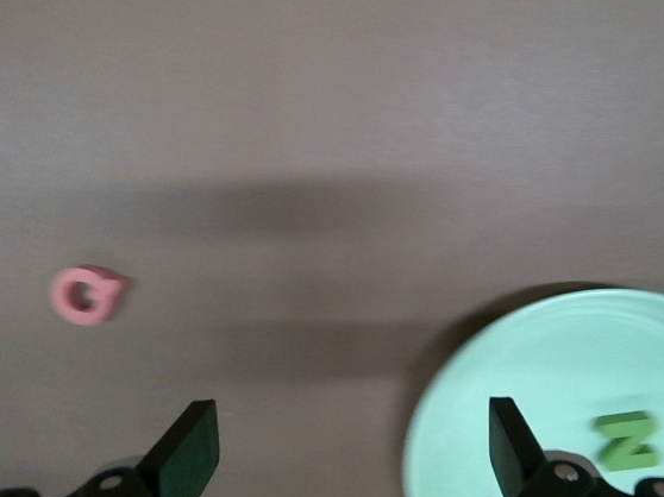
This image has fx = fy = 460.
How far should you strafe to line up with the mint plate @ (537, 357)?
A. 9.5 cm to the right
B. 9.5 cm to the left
A. 9.5 cm to the right
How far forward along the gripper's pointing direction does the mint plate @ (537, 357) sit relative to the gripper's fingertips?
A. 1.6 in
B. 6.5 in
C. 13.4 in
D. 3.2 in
D. 3.2 in
